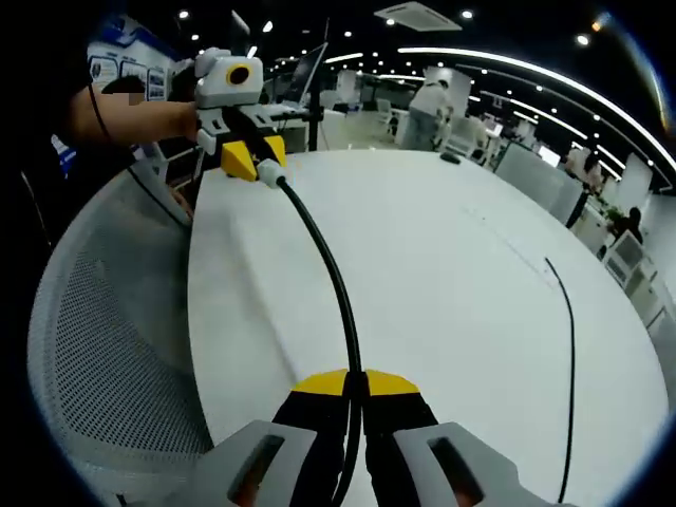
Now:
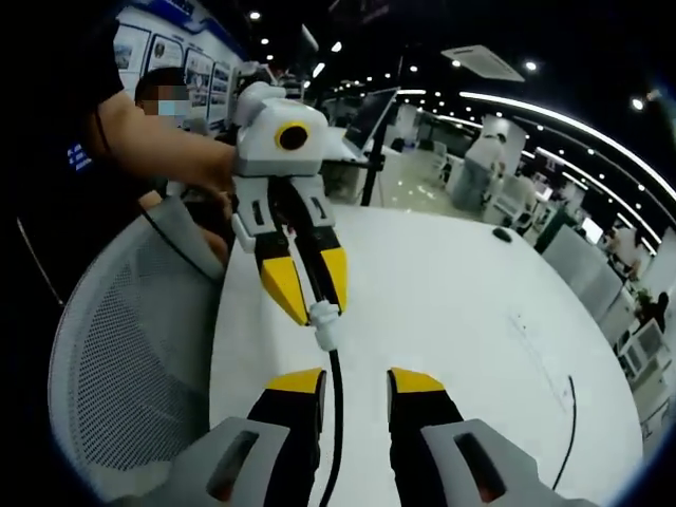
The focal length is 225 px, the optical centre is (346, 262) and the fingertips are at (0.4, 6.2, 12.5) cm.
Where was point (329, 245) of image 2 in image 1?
[270, 134]
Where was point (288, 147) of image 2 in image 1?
[236, 82]
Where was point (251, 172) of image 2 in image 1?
[210, 104]
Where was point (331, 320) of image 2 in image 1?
[273, 167]
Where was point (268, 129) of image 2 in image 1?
[221, 72]
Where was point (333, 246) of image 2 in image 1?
[273, 135]
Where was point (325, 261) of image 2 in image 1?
[268, 142]
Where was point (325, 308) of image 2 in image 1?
[268, 162]
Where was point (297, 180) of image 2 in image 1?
[243, 107]
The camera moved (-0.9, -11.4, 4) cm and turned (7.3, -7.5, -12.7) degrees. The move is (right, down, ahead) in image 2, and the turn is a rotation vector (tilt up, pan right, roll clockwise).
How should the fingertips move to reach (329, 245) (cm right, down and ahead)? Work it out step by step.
Match in image 1: (270, 134)
Lens distortion: too large to triangulate
Depth ≈ 17.5 cm
Right of the camera = (x - centre x) * depth / focal length = (329 - 346) * 17.5 / 225 = -1.3 cm
Down from the camera = (y - centre y) * depth / focal length = (245 - 262) * 17.5 / 225 = -1.3 cm
Offset = (right, down, depth) - fingertips = (-1.3, -1.3, 17.5) - (0.4, 6.2, 12.5) = (-1.7, -7.5, 5.0) cm
Would the fingertips close on that exact spot? no
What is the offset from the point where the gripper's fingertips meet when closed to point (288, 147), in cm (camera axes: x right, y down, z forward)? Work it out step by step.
Match in image 1: (236, 82)
Lens distortion: too large to triangulate
Depth ≈ 16.0 cm
Right of the camera ≈ -4.6 cm
Down from the camera ≈ -9.3 cm
Offset = (right, down, depth) - fingertips = (-4.6, -9.3, 16.0) - (0.4, 6.2, 12.5) = (-5.0, -15.5, 3.5) cm
Would the fingertips close on that exact spot? no
